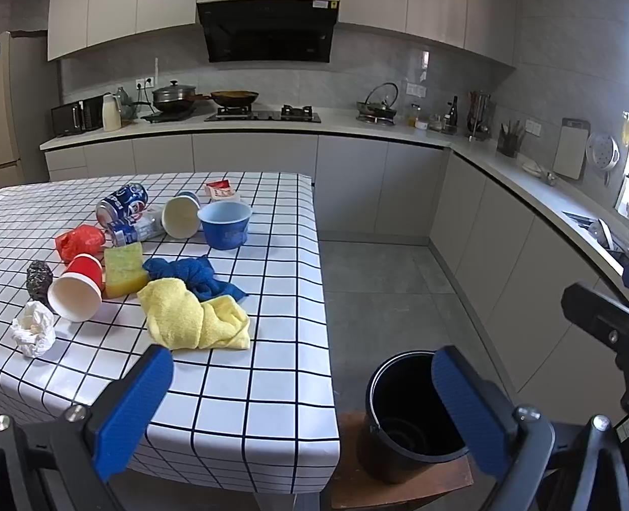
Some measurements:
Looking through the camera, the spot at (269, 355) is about 31cm away.
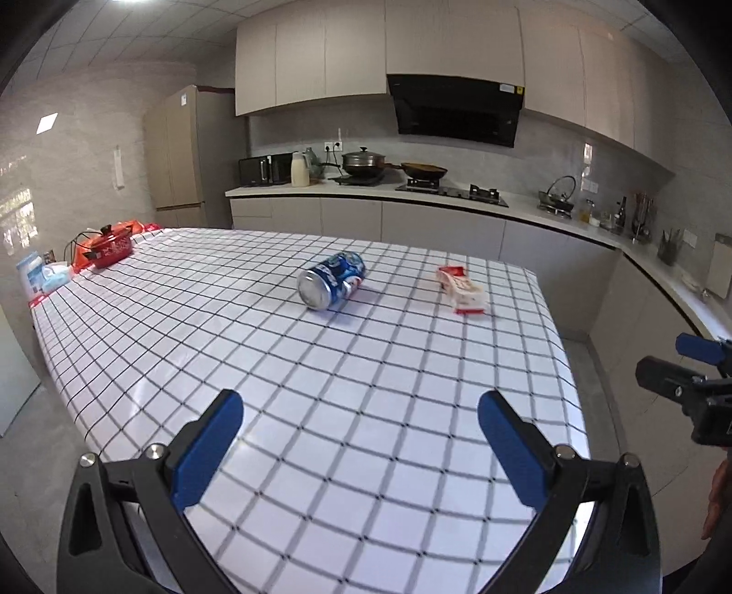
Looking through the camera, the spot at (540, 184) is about 159cm away.
